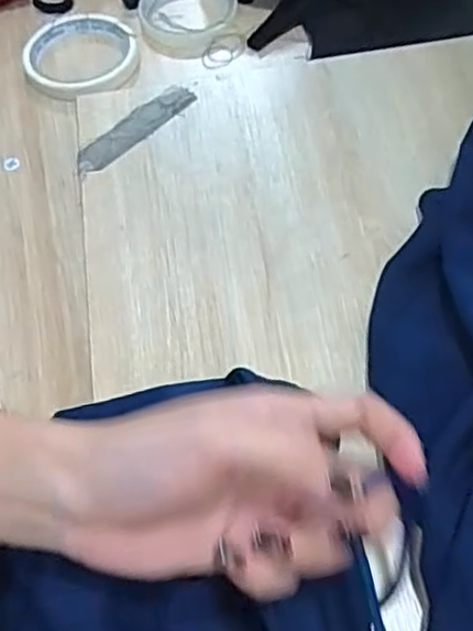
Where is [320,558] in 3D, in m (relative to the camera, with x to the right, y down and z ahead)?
(0.031, 0.090, 0.266)

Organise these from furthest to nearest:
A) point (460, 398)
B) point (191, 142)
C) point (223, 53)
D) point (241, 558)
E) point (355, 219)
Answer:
1. point (223, 53)
2. point (191, 142)
3. point (355, 219)
4. point (460, 398)
5. point (241, 558)

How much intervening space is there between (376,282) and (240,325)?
0.280 ft

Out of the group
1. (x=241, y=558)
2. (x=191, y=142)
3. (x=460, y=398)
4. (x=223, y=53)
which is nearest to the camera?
(x=241, y=558)

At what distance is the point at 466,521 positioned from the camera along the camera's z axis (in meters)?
0.328

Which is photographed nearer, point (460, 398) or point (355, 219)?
point (460, 398)

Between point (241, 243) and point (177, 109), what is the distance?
0.133m

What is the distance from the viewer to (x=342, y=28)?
0.621 metres

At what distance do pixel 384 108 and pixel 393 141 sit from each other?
3.1 centimetres

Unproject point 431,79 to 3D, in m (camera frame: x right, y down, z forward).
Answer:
(0.143, -0.171, 0.511)

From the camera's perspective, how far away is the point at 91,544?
0.279 m

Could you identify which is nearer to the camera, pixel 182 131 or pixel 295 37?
pixel 182 131

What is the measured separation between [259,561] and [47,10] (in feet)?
1.825

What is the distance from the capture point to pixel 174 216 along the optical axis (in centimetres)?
47.0

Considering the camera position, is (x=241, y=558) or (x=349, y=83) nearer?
(x=241, y=558)

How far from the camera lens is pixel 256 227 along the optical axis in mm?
457

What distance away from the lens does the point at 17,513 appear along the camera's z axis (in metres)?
0.280

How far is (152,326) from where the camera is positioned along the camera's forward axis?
438 millimetres

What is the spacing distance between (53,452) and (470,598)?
0.193 meters

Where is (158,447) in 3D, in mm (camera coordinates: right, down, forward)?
(-28, 48, 268)

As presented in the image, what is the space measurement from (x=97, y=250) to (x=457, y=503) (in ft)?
0.891

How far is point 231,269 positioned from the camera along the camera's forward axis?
44.3 cm

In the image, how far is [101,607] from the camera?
0.332 meters
